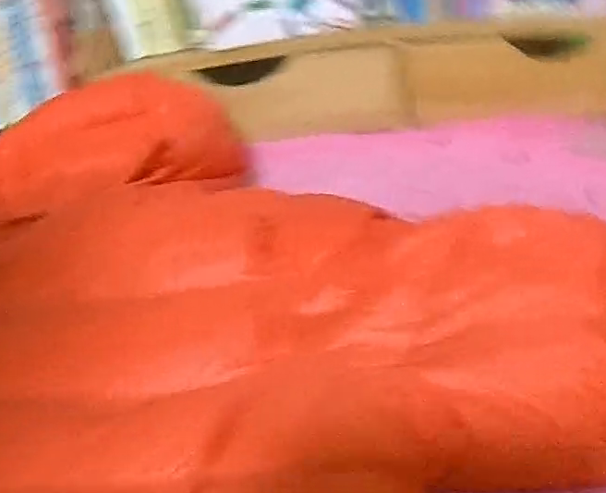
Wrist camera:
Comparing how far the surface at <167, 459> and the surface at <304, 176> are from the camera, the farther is the surface at <304, 176>.
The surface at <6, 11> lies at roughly 551 millimetres from the camera.
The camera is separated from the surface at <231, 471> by 181 millimetres.
